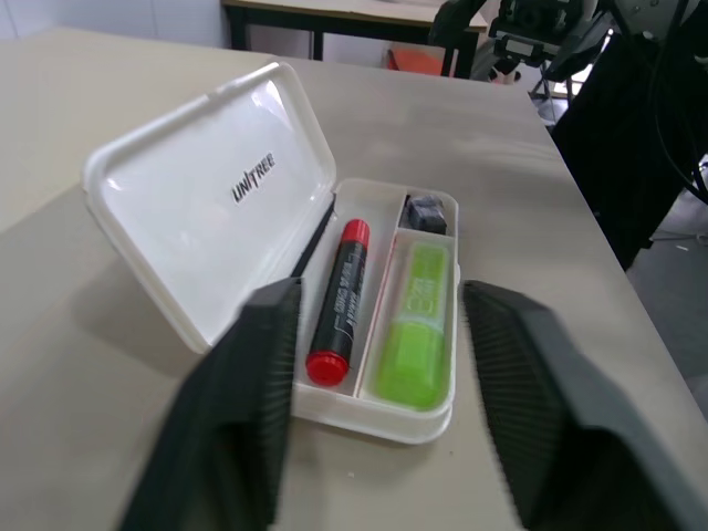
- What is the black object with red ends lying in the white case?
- It is a marker pen.
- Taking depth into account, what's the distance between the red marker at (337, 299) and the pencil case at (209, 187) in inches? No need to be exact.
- 3 inches
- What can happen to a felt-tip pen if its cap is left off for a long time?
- It dries out.
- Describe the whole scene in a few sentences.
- An open white case sits on a pale tabletop, holding a black and red marker, a bright green highlighter and a small dark item. Two dark gripper fingers reach in from the bottom of the view. Another table and some dark equipment can be seen in the background.
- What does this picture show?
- It shows a gripper's dark fingers in front of an open white pencil case with writing tools inside, on a table.
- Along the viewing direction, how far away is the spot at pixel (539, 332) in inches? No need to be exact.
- 3 inches
